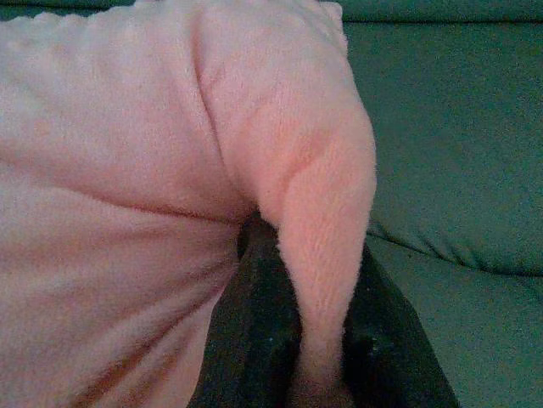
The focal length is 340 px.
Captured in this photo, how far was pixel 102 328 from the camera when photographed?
0.252ft

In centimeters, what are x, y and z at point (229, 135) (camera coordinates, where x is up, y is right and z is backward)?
(1.7, -1.1, -8.9)

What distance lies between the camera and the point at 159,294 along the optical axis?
0.284 ft

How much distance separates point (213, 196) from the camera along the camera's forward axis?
0.095 metres

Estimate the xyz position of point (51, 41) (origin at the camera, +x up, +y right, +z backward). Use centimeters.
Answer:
(5.5, -7.6, -11.6)

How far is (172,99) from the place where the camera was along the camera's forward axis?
0.313 feet

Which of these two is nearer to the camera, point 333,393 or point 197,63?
point 333,393

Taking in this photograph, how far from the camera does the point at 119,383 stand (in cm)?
7.5

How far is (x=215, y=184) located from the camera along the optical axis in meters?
0.094

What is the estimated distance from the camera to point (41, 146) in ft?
0.293

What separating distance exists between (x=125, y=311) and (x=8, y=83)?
0.078 m

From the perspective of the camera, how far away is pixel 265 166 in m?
0.076

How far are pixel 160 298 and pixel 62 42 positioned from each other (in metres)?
0.092

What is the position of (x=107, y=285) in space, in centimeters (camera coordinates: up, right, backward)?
(-2.0, -3.9, -8.0)

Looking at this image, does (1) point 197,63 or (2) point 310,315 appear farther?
(1) point 197,63

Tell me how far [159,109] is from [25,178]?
0.039m

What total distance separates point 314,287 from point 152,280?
4.6 cm

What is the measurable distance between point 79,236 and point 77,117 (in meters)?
0.035

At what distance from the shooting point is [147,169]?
9.0 cm
